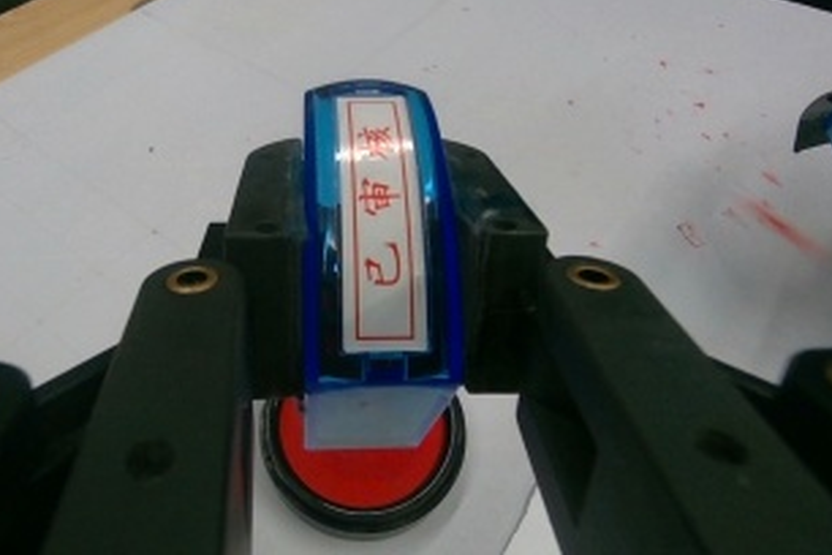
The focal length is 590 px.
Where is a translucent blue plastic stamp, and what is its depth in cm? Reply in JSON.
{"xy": [382, 259], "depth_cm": 8.8}
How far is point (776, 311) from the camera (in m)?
0.243
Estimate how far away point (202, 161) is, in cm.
29.4
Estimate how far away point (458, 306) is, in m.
0.087
